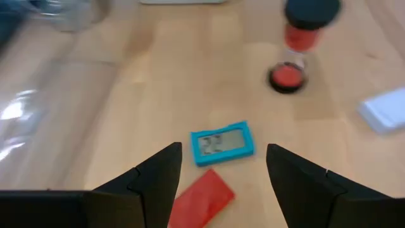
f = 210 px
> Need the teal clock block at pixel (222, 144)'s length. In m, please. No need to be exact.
Estimated 0.06 m.
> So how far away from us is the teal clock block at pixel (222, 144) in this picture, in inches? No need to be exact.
Its depth is about 8 in.
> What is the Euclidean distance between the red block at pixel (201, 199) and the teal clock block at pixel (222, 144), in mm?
roughly 58 mm
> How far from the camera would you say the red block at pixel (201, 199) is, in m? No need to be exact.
Looks like 0.18 m.
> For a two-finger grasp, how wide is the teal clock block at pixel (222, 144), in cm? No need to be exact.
Probably around 3 cm.
